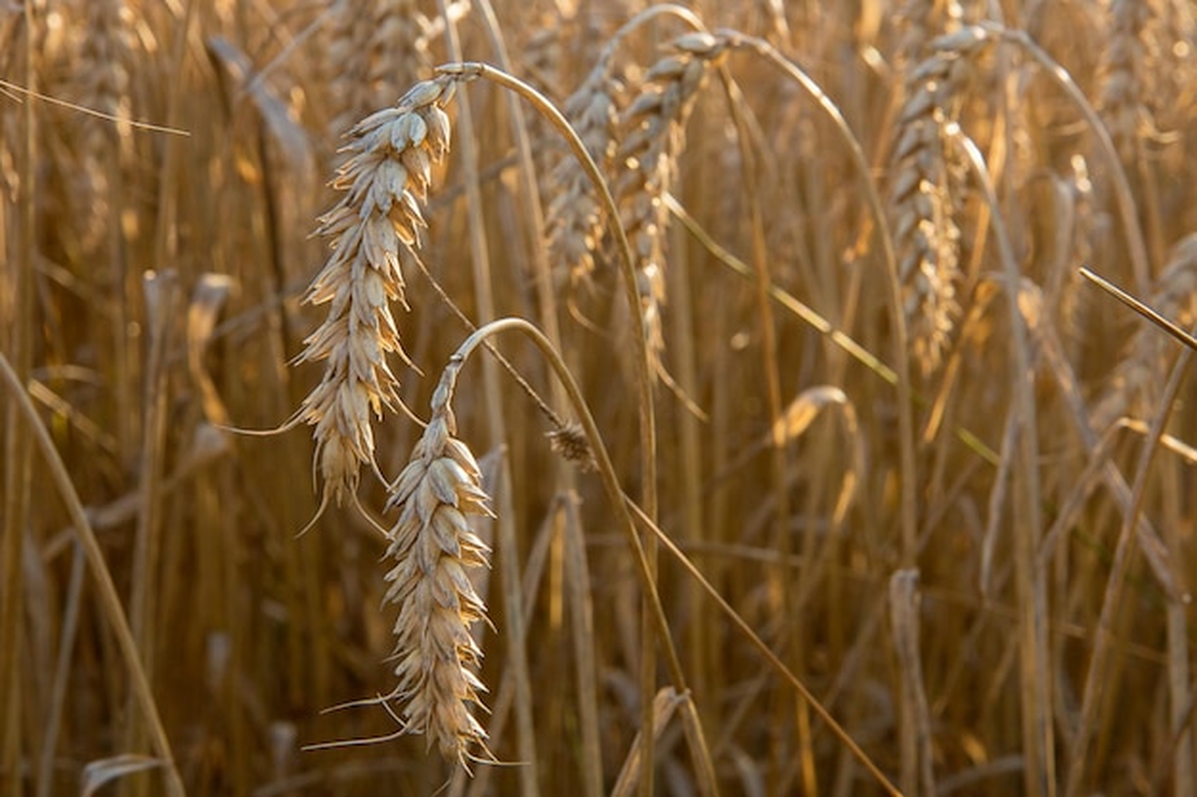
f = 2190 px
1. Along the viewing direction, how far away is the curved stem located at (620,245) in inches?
about 18.5 inches
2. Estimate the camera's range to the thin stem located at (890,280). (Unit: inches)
about 23.0 inches
